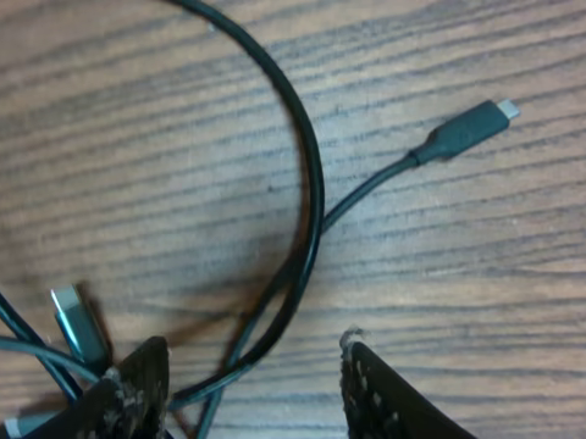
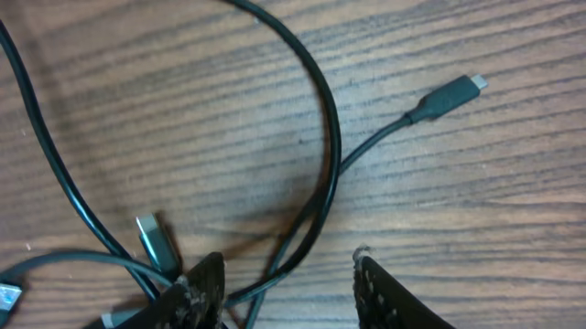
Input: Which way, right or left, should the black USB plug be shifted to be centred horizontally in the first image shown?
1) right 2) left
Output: 2
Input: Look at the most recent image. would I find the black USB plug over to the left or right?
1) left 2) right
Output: 2
